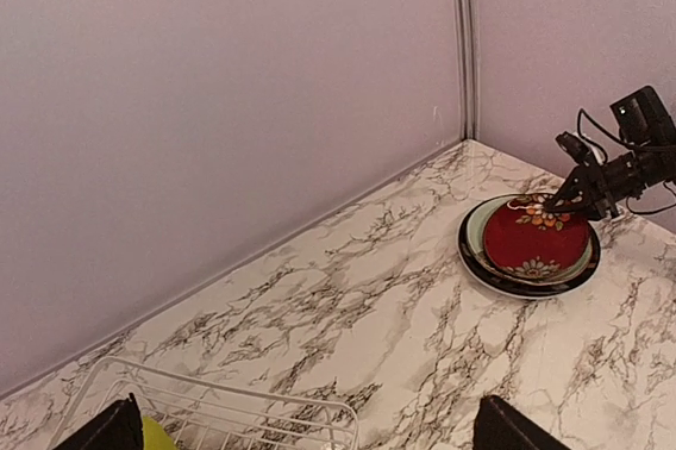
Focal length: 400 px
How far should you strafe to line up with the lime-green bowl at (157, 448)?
Estimate: 148 millimetres left.
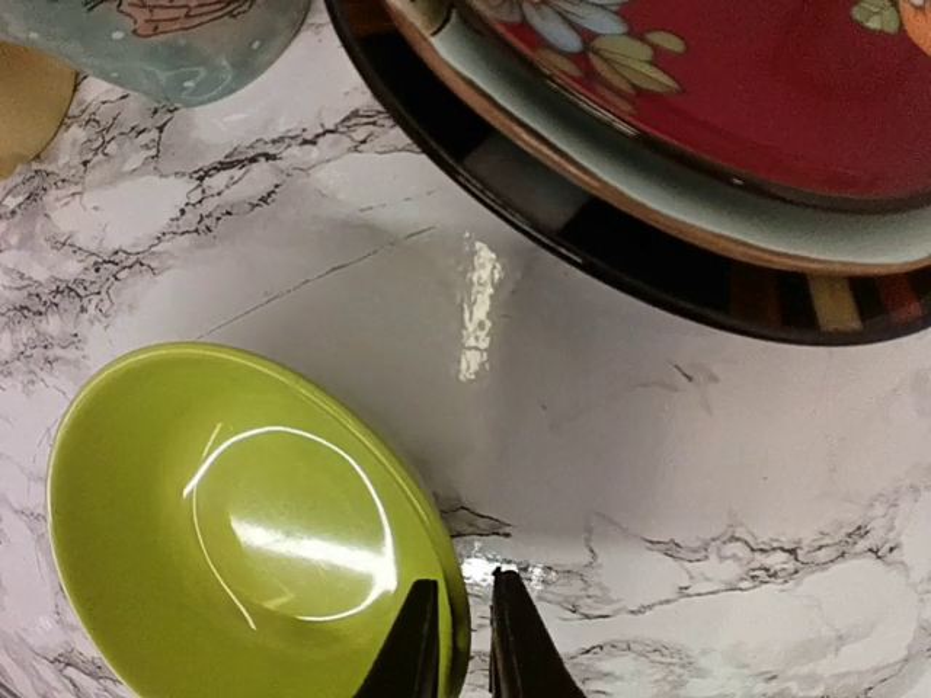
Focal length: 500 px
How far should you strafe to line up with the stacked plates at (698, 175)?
Estimate: 42 millimetres right.
